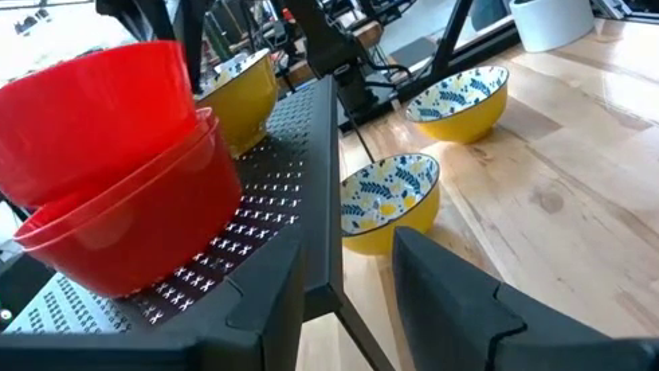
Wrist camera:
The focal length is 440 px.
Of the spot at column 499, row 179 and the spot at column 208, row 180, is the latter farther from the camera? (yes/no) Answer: No.
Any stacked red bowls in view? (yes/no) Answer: Yes.
